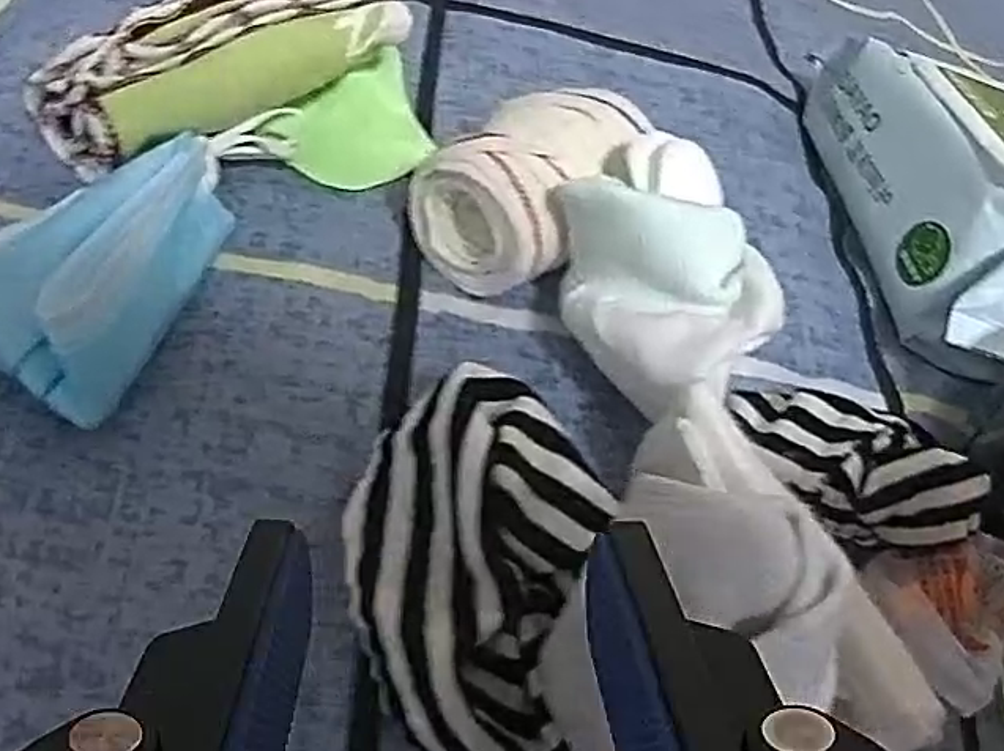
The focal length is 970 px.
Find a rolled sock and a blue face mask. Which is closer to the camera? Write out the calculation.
Rolled sock: pixel (525, 178), depth: about 25.6 cm
Blue face mask: pixel (85, 288), depth: about 20.7 cm
Comparison: 20.7 < 25.6
Answer: blue face mask
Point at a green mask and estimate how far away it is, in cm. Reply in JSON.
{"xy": [353, 129], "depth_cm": 31.0}
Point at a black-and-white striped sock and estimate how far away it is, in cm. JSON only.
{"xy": [462, 556], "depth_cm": 19.5}
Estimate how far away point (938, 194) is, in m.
0.308
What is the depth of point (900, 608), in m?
0.204
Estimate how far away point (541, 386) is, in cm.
26.0
